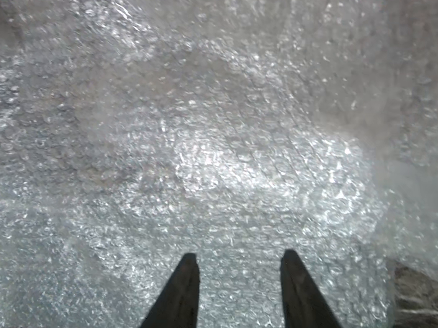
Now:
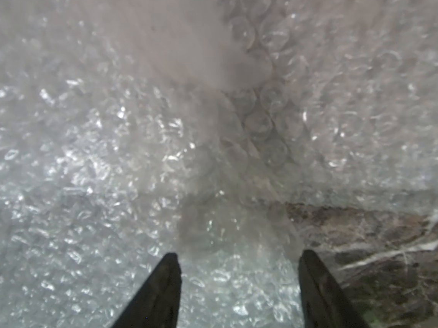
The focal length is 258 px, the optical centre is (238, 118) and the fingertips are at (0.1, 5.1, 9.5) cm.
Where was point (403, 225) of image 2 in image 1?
out of view
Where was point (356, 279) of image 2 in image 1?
[406, 321]
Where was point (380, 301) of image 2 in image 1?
out of view
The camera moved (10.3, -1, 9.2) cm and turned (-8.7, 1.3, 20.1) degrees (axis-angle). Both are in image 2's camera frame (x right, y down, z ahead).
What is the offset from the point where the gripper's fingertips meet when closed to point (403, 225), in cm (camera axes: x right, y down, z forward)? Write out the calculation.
In image 1: out of view, so can't triangulate
Depth by eye ≈ 11.1 cm
Right of the camera ≈ 7.1 cm
Down from the camera ≈ 4.3 cm
Offset = (right, down, depth) - fingertips = (7.1, 4.3, 11.1) - (0.1, 5.1, 9.5) = (7.0, -0.8, 1.6) cm
Between the fingers? no
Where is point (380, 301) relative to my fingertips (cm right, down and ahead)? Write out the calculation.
In image 1: out of view, so can't triangulate
Depth by eye ≈ 12.5 cm
Right of the camera ≈ 6.9 cm
Down from the camera ≈ 8.3 cm
Offset = (right, down, depth) - fingertips = (6.9, 8.3, 12.5) - (0.1, 5.1, 9.5) = (6.8, 3.2, 3.0) cm
Between the fingers? no
